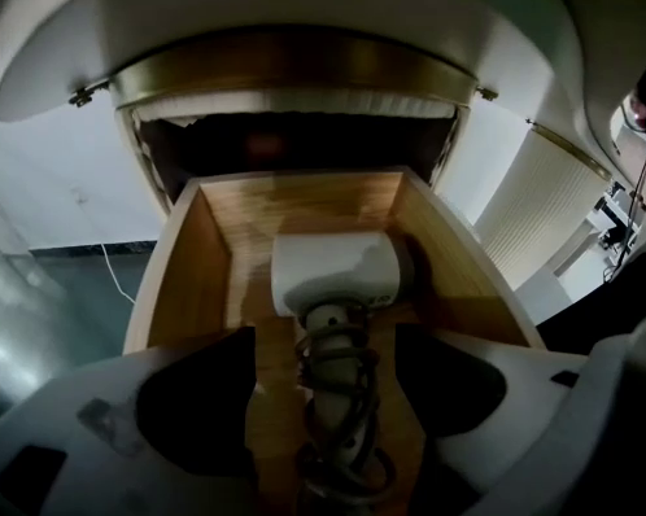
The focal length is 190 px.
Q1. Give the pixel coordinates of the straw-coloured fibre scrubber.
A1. No straw-coloured fibre scrubber in view

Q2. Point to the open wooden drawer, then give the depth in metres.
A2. <187, 291>, 0.119 metres

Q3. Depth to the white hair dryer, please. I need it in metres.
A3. 0.144

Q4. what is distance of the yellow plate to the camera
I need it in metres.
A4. No yellow plate visible

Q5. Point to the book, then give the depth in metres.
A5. Not in the image

